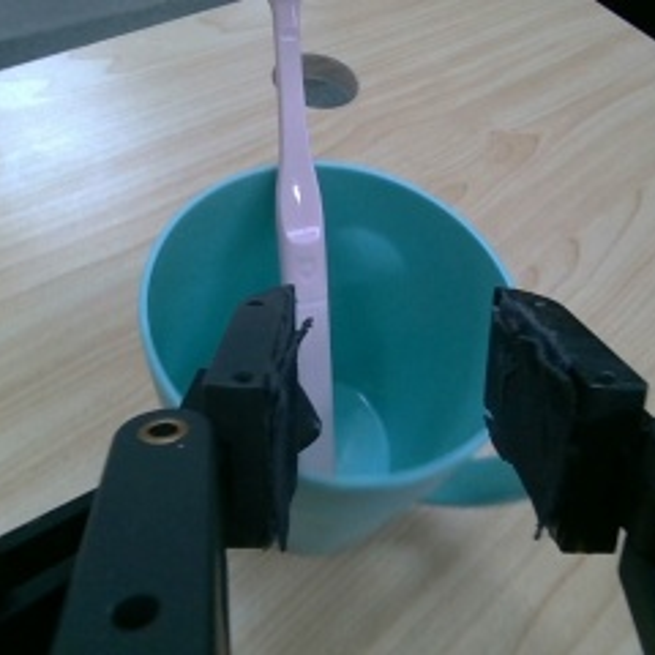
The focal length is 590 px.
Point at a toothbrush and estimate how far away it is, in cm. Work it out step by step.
Position in the image: (298, 186)
Endpoints: (281, 239), (324, 235)
Apparent size = √((324 − 281)² + (239 − 235)²) = 43 px
Actual size ≈ 1.1 cm
Depth = focal length × actual size / apparent size = 590 × 1.1 / 43 = 15.1 cm
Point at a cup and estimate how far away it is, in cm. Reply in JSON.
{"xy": [418, 274], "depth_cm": 17.4}
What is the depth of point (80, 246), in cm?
25.1
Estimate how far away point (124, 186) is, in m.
0.272
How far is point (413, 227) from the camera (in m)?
0.165
